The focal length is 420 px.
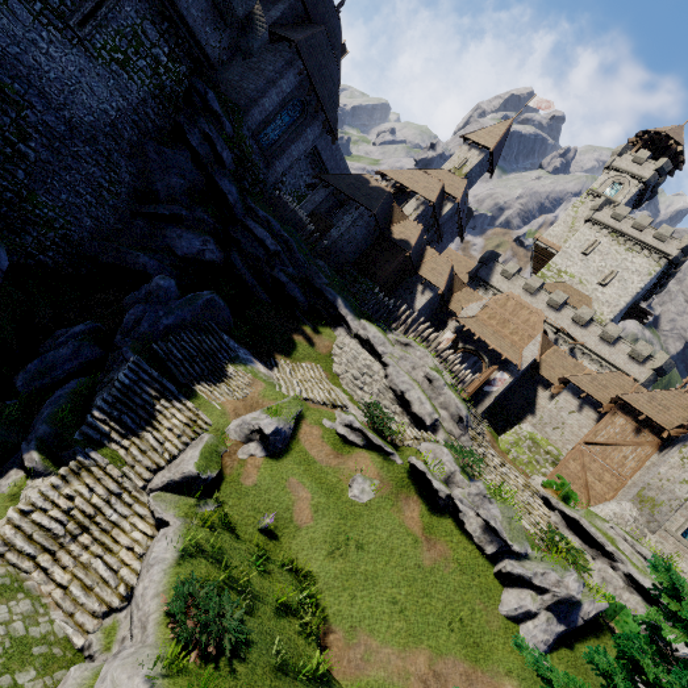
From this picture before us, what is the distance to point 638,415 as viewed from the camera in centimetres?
2585

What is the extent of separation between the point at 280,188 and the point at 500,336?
27.9 metres

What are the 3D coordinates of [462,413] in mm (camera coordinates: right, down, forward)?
(6712, 3997, 24573)

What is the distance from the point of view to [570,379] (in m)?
29.9

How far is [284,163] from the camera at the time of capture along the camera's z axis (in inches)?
1107

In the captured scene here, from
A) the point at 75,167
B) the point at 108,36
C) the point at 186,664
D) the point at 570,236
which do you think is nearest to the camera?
the point at 186,664

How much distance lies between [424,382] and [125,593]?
18.6 metres

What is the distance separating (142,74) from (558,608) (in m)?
28.6

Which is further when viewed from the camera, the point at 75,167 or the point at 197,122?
the point at 197,122

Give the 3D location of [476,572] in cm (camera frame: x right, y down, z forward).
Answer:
(488, 850, 1592)

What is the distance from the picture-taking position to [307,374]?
79.9ft

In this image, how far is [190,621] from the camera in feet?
27.8

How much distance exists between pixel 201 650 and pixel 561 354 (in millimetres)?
34099

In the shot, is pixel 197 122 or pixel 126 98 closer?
pixel 126 98

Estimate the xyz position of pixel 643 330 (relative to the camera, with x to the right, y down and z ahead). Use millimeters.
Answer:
(56012, -2472, 82611)

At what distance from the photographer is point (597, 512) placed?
21908 millimetres

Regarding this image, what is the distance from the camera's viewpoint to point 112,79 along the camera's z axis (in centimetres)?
1896

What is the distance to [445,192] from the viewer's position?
42.1 m

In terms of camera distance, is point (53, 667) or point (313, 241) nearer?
point (53, 667)

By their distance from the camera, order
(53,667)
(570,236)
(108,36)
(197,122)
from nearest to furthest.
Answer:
1. (53,667)
2. (108,36)
3. (197,122)
4. (570,236)

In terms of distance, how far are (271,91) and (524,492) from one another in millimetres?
26772

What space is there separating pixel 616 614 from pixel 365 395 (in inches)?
580

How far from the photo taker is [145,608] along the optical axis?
9.30 m
